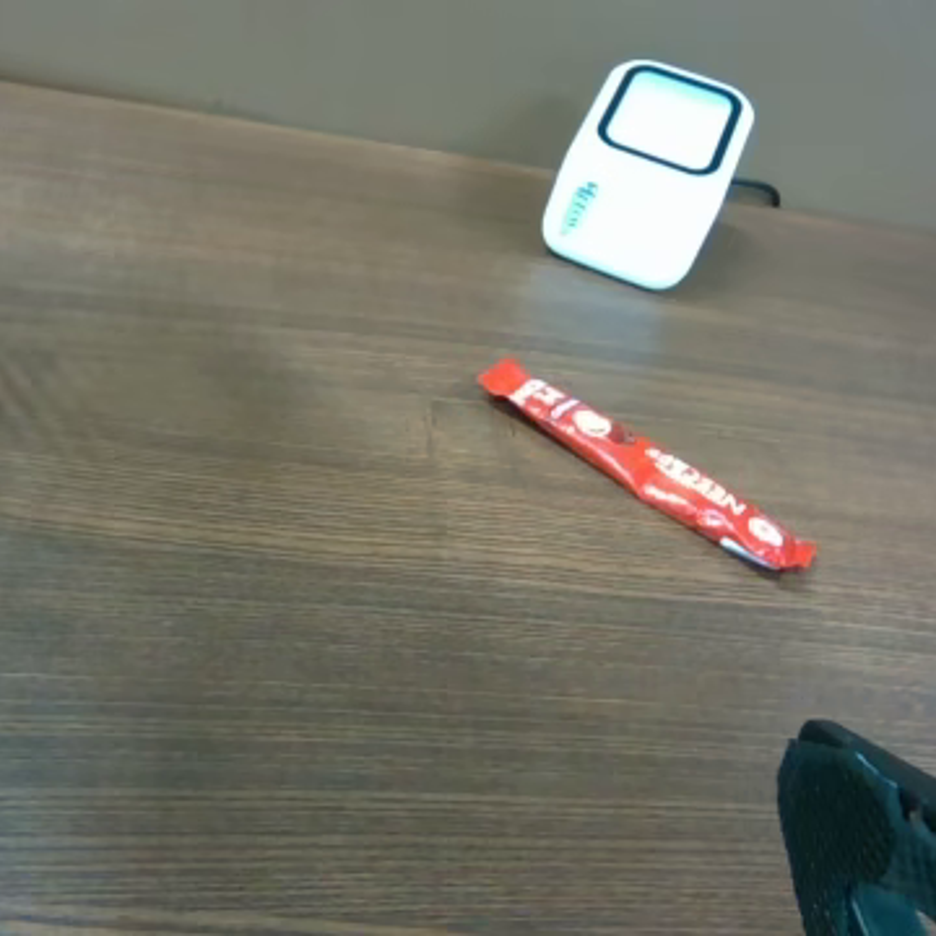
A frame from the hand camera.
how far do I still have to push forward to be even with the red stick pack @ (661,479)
249 millimetres along the approach axis.
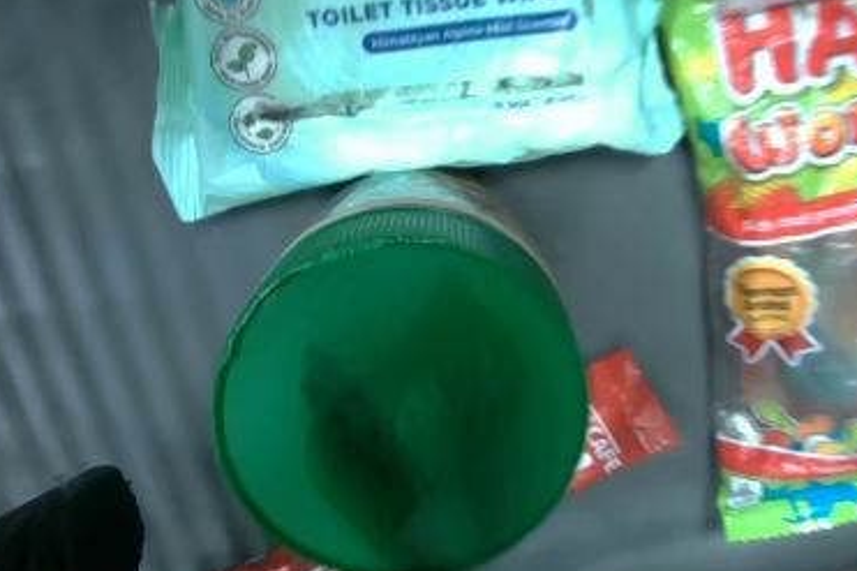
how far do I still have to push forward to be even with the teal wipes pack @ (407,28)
104 millimetres along the approach axis.
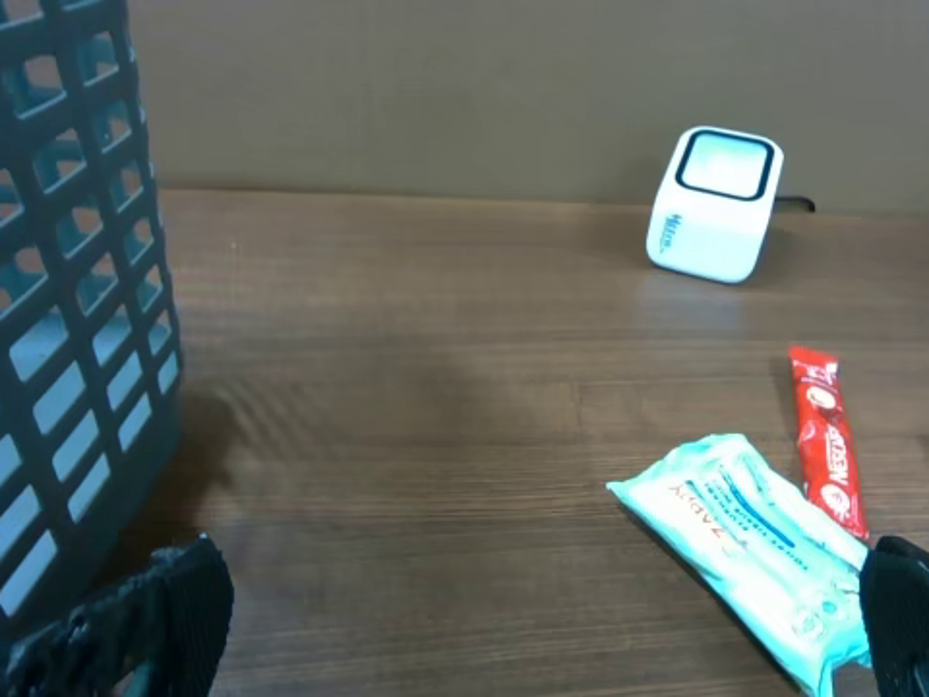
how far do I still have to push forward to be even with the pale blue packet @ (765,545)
139 millimetres along the approach axis.
